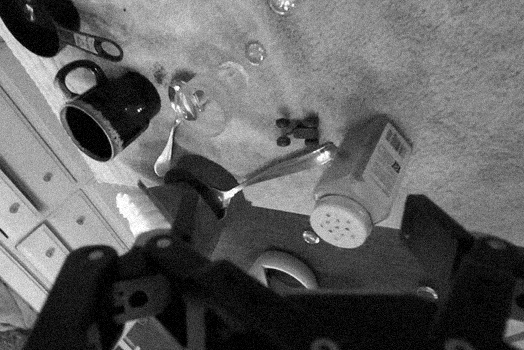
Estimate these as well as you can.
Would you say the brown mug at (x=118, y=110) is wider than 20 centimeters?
No.
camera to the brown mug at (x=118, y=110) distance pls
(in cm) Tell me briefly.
From where the picture was taken, the brown mug at (x=118, y=110) is about 38.7 centimeters away.
